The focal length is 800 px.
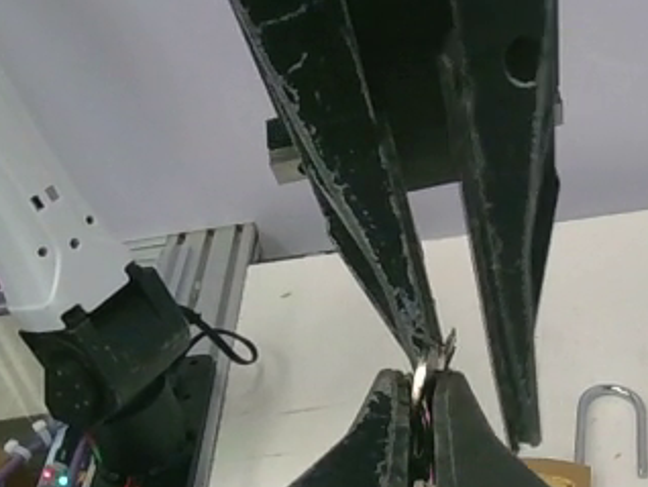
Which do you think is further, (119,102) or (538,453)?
(119,102)

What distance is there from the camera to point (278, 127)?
220 millimetres

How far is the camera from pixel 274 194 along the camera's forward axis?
82.3 centimetres

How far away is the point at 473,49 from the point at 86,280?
37.3 cm

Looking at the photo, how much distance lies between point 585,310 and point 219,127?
15.26 inches

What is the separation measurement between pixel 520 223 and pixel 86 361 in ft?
1.223

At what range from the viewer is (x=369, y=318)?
0.660m

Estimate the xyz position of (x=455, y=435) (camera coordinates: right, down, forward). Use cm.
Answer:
(1.8, 2.6, 10.5)

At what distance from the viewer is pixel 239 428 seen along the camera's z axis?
1.911ft

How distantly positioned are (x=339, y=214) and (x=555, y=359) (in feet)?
1.478

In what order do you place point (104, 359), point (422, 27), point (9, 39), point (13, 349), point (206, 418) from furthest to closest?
point (13, 349) → point (9, 39) → point (206, 418) → point (104, 359) → point (422, 27)

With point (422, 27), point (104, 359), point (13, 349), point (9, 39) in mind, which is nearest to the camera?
point (422, 27)

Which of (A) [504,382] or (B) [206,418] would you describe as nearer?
(A) [504,382]

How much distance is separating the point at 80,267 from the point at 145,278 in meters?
0.044

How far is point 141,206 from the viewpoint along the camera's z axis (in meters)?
0.836

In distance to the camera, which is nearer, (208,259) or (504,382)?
(504,382)

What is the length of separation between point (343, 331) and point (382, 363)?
56 mm

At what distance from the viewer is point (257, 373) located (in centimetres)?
63.0

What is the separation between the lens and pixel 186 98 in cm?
77.1

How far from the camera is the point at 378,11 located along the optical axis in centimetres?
15.7

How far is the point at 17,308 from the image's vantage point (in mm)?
478

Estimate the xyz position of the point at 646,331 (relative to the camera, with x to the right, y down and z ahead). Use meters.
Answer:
(0.248, 0.067, 0.581)

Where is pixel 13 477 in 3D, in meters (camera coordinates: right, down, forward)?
(-0.225, 0.172, 0.602)
